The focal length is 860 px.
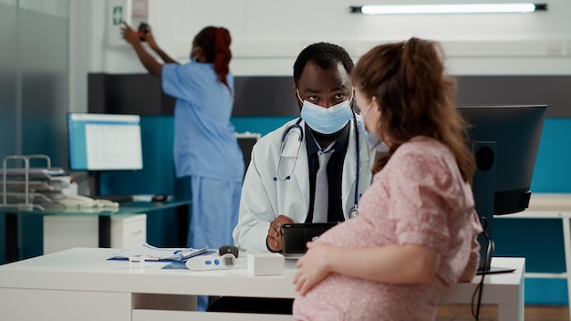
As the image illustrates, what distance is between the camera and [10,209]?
4055 mm

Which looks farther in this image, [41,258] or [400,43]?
[41,258]

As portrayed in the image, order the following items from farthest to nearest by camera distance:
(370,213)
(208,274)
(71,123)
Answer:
(71,123) → (208,274) → (370,213)

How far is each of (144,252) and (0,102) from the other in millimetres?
2360

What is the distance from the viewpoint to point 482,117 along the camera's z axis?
212cm

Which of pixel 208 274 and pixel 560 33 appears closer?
pixel 208 274

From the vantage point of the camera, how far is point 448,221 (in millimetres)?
1650

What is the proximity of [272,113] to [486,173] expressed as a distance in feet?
10.9

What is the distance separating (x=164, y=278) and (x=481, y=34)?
12.3 ft

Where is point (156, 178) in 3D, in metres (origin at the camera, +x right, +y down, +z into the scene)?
(-0.81, 0.11, 5.41)

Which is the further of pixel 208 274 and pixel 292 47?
pixel 292 47

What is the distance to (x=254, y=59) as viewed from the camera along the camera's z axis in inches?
212

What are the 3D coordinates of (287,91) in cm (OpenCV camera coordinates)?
(1, -42, 529)

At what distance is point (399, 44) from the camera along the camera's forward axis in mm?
1706

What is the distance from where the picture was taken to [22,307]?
7.06ft

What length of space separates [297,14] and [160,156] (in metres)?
1.24

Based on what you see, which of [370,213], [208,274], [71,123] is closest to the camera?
[370,213]

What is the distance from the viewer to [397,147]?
1.70 m

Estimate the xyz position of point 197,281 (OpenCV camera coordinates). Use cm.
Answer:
(-21, 28, 202)

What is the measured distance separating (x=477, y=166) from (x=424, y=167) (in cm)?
55

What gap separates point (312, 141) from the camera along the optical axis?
2.59m

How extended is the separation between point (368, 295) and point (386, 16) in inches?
154

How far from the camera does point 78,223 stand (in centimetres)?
404
